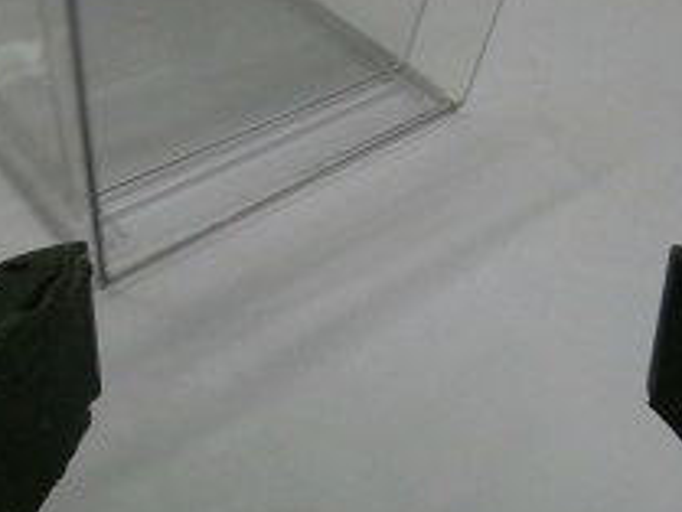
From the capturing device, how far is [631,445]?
19.2 centimetres

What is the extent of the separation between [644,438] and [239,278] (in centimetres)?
11.9

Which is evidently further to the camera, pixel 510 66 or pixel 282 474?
pixel 510 66

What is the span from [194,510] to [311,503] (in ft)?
0.088

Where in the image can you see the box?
[151, 30]

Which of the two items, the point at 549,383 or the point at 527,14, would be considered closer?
the point at 549,383

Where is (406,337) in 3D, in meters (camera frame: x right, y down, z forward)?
(0.018, 0.023, 0.202)

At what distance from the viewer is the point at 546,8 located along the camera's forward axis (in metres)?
0.347

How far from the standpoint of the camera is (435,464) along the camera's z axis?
17.8cm

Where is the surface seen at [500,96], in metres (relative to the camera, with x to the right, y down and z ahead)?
(0.065, -0.065, 0.290)

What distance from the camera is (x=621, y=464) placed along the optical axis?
18.8 cm

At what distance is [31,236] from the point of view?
0.654ft

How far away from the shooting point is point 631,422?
0.197 m

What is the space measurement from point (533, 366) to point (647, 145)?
131 mm

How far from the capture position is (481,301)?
0.707 ft

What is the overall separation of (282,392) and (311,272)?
4.2 centimetres

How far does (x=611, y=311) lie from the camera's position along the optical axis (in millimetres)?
223

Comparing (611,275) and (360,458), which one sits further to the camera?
(611,275)
